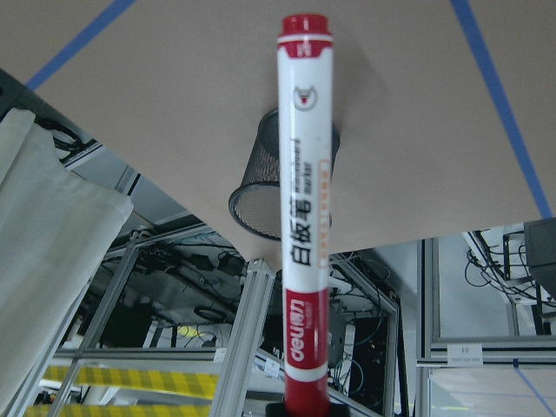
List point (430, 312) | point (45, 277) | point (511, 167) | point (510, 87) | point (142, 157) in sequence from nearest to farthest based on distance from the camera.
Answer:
point (510, 87)
point (511, 167)
point (142, 157)
point (45, 277)
point (430, 312)

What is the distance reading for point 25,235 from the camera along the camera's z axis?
0.757m

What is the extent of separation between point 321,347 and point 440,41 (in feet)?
0.879

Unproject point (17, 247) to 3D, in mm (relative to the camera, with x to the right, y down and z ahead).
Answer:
(-483, 69, 746)

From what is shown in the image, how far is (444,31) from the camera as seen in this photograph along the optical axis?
29.7cm

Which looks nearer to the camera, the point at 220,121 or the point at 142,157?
the point at 220,121

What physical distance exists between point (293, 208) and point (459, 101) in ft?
0.962

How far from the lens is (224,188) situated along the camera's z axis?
1.797 ft

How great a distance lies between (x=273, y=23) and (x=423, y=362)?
93.0 cm

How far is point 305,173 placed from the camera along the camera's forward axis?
11.1cm

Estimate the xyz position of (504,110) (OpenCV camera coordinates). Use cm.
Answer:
(19.3, -8.5, 34.4)

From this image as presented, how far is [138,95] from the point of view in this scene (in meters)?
0.424

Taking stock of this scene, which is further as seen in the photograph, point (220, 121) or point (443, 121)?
point (220, 121)

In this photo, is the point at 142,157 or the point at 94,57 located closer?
the point at 94,57

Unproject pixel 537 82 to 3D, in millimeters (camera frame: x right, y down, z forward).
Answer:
(205, -101, 318)

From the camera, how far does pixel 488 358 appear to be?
0.932 m

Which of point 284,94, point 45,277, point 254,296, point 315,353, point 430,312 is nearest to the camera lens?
point 284,94

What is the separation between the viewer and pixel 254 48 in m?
0.341

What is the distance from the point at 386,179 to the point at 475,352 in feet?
2.327

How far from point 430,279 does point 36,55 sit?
1019 millimetres

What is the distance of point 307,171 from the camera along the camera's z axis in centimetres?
11.1

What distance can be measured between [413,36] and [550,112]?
140 mm

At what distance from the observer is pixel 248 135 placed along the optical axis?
440 mm
